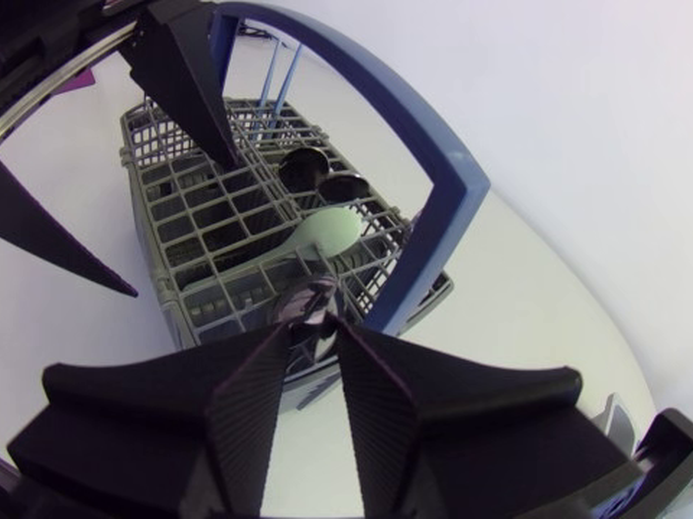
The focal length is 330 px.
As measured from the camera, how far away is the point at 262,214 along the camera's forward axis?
0.526 feet

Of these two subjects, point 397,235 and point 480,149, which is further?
point 480,149

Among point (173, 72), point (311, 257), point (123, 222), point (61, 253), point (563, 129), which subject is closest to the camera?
point (61, 253)

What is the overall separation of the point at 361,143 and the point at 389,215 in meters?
0.36

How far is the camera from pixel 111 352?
0.19 metres

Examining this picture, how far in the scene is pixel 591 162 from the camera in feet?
1.50

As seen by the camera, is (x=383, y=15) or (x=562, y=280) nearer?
(x=562, y=280)

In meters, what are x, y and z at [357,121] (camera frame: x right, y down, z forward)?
(0.023, -0.255, 0.572)

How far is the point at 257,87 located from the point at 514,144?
504 mm

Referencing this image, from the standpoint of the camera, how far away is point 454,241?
10.0cm

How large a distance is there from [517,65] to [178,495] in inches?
26.73

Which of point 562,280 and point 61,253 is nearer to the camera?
point 61,253

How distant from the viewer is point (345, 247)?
0.16 meters

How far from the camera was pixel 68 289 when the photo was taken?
20.2 centimetres

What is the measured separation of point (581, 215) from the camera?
0.51 meters

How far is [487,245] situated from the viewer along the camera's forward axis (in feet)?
1.51

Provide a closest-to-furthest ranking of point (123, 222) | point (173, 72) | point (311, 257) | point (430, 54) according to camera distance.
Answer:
point (173, 72) → point (311, 257) → point (123, 222) → point (430, 54)

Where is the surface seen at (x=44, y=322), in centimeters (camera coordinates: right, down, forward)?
(-23.9, 5.6, 17.6)

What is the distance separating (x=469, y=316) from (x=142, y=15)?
389 millimetres

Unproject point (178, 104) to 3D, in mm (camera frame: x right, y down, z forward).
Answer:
(-75, -70, 123)

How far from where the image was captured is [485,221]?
509mm

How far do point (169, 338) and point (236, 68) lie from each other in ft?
1.92

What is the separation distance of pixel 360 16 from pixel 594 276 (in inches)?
30.18
